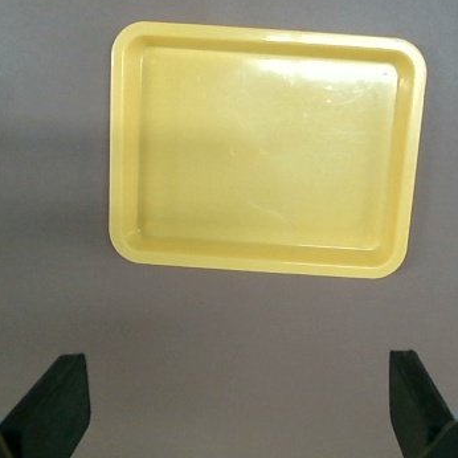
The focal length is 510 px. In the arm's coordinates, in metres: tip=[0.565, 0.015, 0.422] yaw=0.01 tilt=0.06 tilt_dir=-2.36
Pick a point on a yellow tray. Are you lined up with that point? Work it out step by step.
Yellow tray: at (268, 150)
Spot straight below the gripper: (274, 168)
Gap right in the image ~ -0.007 m
Gap up in the image ~ 0.021 m
Image right, in the arm's axes = (cos(yaw), sin(yaw)) = (cos(0.01), sin(0.01)) = (1.000, 0.010)
Image up, in the arm's axes = (-sin(yaw), cos(yaw)) = (-0.010, 1.000)
Move = gap right * image right + gap up * image up = -0.007 * (1.000, 0.010) + 0.021 * (-0.010, 1.000) = (-0.007, 0.021) m
New position = tip + move = (0.565, 0.015) + (-0.007, 0.021) = (0.558, 0.036) m
Length of the move = sqrt((-0.007)**2 + 0.021**2) = 0.022 m
Lined up (within 0.02 m)? 0.022 >= 0.02, so no
